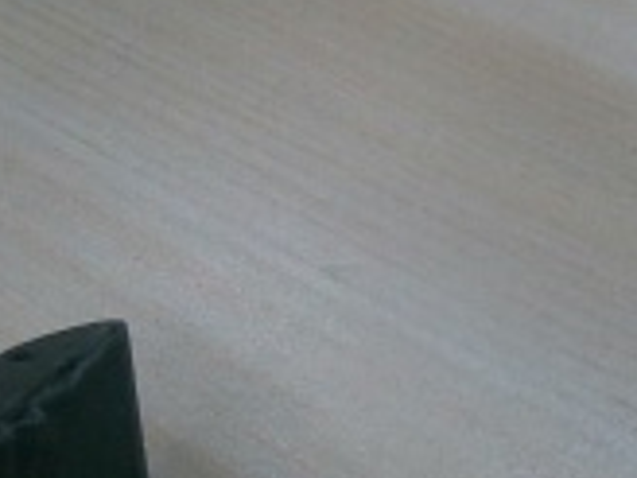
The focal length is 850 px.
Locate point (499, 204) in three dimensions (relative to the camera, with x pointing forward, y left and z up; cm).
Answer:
(12.1, -2.6, 0.5)

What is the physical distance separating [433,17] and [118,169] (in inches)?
2.16

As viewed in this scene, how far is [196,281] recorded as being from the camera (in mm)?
124

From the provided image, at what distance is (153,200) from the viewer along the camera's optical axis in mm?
131

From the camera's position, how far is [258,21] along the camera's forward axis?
14.4cm

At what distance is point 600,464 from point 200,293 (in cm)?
5.9

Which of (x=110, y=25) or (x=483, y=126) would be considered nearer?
(x=483, y=126)

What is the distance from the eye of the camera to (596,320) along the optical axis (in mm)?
110

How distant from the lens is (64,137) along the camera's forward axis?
0.139 meters

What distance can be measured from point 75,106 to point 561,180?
3.00 inches

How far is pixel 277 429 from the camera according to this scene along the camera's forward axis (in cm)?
11.1

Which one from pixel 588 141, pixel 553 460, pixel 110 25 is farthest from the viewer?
pixel 110 25

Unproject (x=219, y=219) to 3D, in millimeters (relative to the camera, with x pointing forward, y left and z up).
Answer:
(128, 14, 3)

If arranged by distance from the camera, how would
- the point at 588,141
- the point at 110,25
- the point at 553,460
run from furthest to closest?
the point at 110,25 > the point at 588,141 > the point at 553,460

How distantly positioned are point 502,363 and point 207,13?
7.7cm

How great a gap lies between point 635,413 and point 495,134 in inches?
1.86

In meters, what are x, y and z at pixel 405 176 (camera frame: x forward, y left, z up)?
(0.126, -0.013, 0.009)

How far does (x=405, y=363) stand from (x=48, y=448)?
0.051 metres

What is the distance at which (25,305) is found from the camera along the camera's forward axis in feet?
0.414

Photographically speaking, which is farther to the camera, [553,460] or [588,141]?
[588,141]

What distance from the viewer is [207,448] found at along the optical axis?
11.2 centimetres

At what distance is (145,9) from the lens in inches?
5.87
